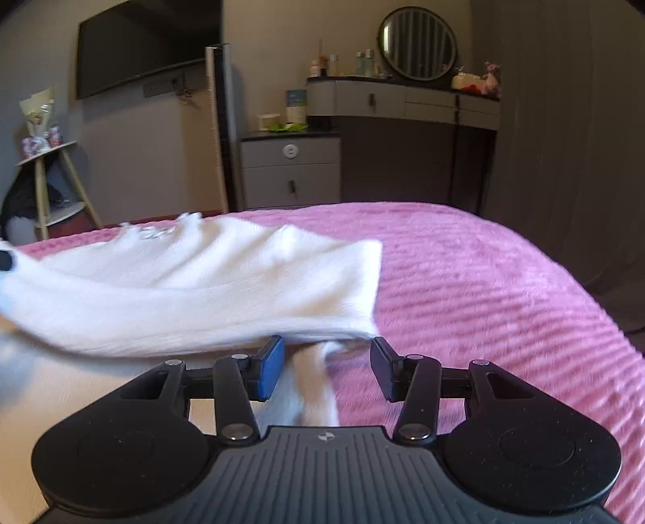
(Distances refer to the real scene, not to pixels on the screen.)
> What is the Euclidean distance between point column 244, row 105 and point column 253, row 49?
~12.1 inches
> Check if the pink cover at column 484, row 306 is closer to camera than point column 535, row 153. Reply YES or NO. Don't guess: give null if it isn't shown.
YES
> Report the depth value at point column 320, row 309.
~7.5 inches
